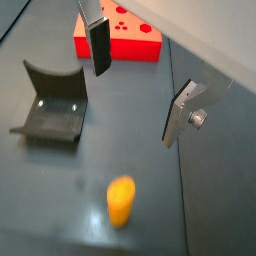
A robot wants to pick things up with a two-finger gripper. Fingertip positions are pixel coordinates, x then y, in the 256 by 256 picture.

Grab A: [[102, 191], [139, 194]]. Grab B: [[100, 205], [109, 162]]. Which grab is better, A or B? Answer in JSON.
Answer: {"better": "A", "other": "slips"}

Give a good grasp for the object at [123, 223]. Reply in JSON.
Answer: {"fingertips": [[100, 199], [139, 204]]}

